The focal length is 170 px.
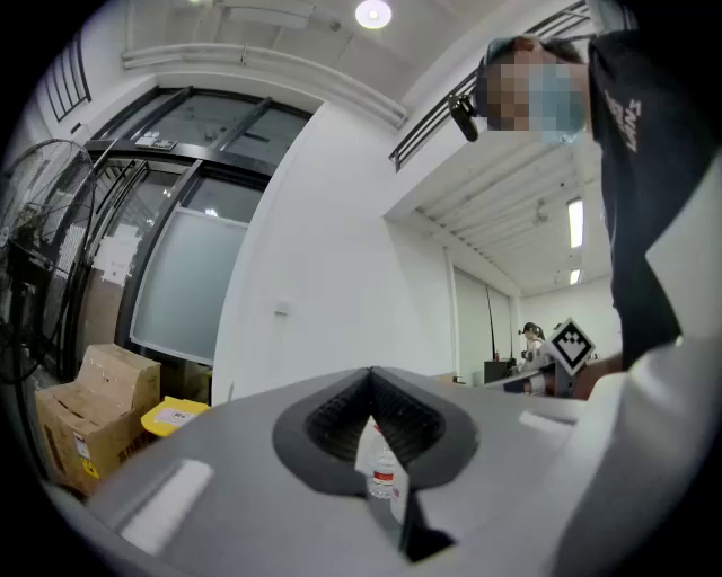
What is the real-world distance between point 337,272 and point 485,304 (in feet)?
10.673

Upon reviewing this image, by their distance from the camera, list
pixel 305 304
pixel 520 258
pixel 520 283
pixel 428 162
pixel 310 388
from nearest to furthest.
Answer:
pixel 310 388, pixel 305 304, pixel 428 162, pixel 520 258, pixel 520 283

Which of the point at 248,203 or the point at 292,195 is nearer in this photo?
the point at 292,195

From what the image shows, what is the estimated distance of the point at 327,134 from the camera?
5.750 feet

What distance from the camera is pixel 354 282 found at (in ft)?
4.712

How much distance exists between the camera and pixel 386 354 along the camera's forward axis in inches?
56.13

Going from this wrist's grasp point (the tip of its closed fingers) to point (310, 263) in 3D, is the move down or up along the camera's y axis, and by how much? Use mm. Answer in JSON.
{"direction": "up", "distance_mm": 242}

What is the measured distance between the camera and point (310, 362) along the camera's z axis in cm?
109.8

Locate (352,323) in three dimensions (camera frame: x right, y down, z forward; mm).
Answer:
(-84, 292, 1334)

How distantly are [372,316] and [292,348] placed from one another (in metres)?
0.698

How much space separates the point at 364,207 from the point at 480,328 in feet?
9.357

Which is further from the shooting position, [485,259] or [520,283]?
[520,283]

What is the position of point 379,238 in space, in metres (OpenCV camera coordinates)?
(0.170, -0.509, 1.712)

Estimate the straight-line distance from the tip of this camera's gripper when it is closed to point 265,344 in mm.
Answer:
1120

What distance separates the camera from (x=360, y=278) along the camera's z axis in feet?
4.833

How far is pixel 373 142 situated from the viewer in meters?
2.225

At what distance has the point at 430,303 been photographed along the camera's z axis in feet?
6.179

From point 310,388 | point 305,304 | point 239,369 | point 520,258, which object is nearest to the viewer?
point 310,388

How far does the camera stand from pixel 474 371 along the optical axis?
2.376 m

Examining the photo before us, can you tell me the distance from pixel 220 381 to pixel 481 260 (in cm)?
387.3

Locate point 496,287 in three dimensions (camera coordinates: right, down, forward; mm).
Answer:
(3273, 11, 3543)

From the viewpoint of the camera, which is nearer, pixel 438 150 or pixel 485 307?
pixel 438 150

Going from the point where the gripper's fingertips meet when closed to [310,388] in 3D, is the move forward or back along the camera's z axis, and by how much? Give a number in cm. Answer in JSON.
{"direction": "back", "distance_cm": 3.1}

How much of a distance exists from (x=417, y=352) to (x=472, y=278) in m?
2.213

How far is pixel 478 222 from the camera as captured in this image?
6.622 feet

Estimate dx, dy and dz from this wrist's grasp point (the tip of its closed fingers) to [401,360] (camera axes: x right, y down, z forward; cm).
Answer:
(34.4, 62.3, 138.0)

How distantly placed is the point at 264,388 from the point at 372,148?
10.261 ft
